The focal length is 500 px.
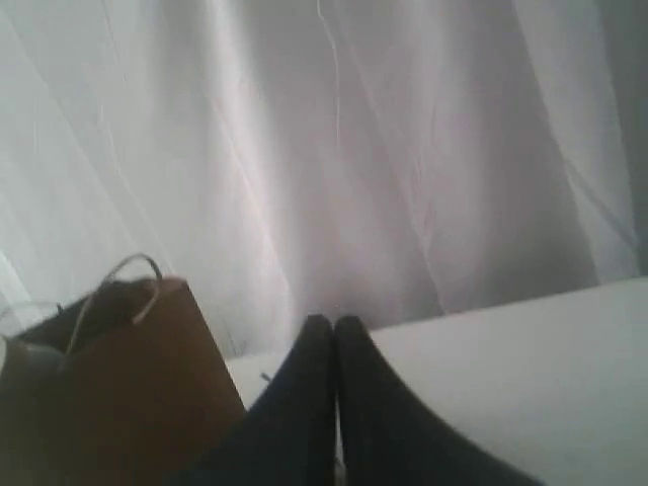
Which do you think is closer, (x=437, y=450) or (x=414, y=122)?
(x=437, y=450)

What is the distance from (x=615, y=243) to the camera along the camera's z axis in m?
0.781

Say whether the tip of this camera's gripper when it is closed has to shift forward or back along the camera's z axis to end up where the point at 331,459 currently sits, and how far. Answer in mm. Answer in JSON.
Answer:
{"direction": "back", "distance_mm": 24}

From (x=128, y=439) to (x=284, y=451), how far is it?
39.8cm

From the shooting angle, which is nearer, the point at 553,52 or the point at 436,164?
the point at 553,52

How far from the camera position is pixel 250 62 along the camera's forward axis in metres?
0.774

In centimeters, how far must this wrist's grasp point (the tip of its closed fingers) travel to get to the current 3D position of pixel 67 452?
33.9

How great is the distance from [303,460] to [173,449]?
43.2 centimetres

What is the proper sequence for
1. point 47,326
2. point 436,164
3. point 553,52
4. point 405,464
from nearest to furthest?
point 405,464
point 47,326
point 553,52
point 436,164

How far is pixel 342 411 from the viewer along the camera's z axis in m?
0.087

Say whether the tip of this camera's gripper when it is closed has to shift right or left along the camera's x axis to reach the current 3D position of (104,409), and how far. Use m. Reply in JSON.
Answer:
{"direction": "left", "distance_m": 0.170}

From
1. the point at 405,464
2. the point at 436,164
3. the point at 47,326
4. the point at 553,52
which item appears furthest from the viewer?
the point at 436,164

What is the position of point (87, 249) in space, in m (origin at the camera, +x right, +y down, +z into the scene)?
(-0.454, 0.054, 0.968)

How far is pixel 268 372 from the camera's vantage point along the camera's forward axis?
793 mm

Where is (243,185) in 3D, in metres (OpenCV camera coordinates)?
(-0.136, -0.061, 0.854)

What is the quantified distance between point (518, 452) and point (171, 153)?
2.219 ft

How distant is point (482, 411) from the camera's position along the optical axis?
57.0 centimetres

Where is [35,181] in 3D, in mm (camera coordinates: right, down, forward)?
(-532, -74, 933)

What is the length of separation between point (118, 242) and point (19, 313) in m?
0.318

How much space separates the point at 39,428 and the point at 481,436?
41.9 cm

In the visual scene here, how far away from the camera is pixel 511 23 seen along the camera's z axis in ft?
2.262

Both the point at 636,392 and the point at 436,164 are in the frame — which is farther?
the point at 436,164

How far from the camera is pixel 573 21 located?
26.61 inches

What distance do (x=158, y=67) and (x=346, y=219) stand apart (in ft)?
1.289

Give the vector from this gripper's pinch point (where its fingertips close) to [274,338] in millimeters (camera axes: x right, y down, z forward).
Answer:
(-94, 191, 836)

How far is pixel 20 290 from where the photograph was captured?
1.038 metres

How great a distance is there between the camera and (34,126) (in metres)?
0.891
